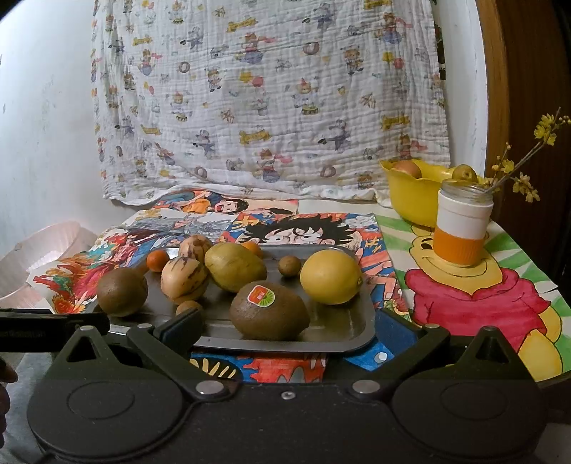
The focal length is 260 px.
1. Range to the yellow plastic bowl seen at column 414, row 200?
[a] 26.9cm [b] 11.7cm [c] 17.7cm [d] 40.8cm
d
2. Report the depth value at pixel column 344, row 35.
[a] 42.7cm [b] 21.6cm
a
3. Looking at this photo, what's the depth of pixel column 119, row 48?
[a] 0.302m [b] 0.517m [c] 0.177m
b
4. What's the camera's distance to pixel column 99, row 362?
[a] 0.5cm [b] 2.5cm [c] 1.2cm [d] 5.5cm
d
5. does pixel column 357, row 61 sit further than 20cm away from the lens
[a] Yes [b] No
a
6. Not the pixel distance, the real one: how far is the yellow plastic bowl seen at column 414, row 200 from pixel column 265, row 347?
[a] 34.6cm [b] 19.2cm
a
